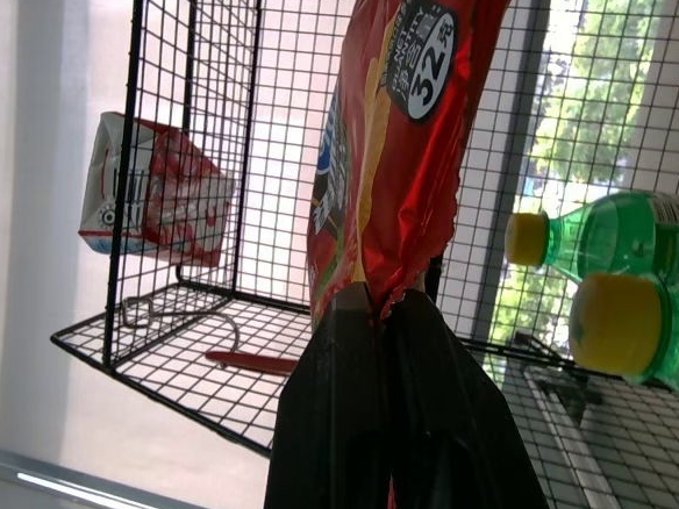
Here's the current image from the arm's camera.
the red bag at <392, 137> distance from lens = 86 mm
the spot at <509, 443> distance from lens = 64 mm
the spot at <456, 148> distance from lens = 78 mm
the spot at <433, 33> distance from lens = 82 mm
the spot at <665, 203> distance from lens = 229 mm
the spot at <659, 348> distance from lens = 146 mm
